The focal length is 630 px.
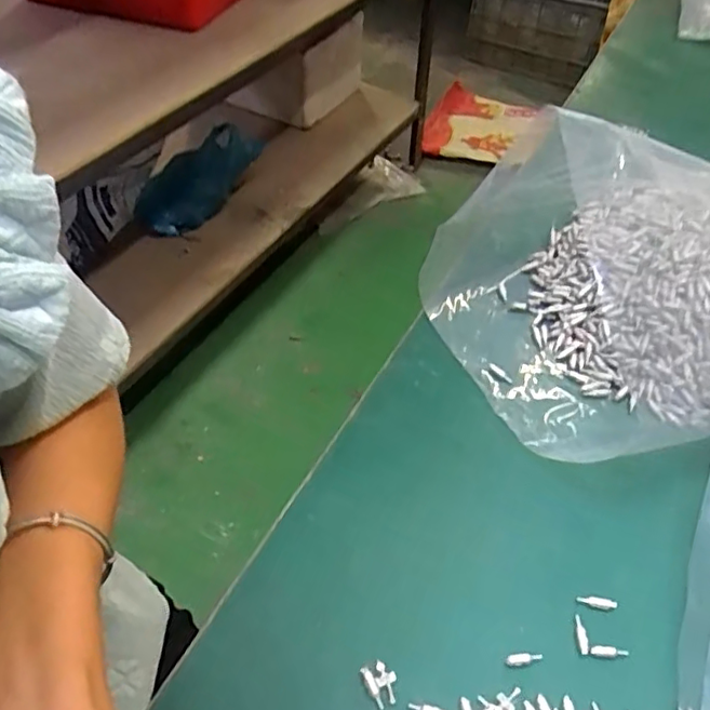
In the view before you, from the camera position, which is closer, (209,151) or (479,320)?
(479,320)

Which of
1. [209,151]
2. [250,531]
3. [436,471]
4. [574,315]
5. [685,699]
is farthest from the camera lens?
[209,151]

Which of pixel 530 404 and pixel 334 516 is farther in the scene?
pixel 530 404

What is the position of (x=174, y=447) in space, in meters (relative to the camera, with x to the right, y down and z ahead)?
(-0.356, 0.183, 1.246)

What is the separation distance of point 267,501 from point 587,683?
87.6 centimetres

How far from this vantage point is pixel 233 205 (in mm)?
1497

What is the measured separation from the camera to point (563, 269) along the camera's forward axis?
1.699 feet

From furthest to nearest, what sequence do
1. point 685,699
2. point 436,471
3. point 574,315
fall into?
point 574,315
point 436,471
point 685,699

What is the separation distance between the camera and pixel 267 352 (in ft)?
4.919

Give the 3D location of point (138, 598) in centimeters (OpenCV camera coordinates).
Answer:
(-15.2, 17.1, 44.3)

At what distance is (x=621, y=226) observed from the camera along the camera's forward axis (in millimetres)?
516

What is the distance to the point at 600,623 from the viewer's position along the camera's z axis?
1.137 ft

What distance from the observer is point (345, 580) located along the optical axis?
0.357 metres

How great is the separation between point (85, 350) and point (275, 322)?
4.155 ft

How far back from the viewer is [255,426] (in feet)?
4.189

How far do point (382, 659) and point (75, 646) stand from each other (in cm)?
15.1

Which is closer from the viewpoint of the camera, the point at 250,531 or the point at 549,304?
the point at 549,304

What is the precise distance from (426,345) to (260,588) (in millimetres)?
216

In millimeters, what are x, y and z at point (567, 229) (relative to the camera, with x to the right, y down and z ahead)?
(188, -110, 558)

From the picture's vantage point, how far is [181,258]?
1388 mm

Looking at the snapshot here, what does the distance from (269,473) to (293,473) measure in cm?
5.0

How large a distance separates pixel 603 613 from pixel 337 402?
94.4cm

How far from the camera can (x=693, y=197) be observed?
1.574 ft
